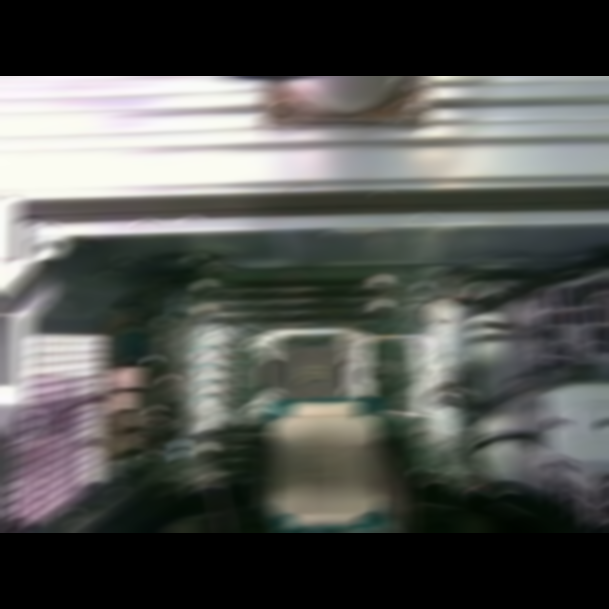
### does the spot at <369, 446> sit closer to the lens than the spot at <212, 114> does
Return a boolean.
true

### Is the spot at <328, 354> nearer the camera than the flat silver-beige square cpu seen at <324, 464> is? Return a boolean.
false

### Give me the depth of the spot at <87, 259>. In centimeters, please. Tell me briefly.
Depth: 23.1 cm.

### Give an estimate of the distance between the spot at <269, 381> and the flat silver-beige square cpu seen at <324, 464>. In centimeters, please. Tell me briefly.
approx 17.6 cm

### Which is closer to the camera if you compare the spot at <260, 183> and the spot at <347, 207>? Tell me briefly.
The spot at <347, 207>, it seems.

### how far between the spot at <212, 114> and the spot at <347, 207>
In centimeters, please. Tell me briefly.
~26.2 cm

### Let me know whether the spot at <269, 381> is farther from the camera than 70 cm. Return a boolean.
false

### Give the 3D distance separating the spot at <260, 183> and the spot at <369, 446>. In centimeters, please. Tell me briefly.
Just about 28.6 cm.

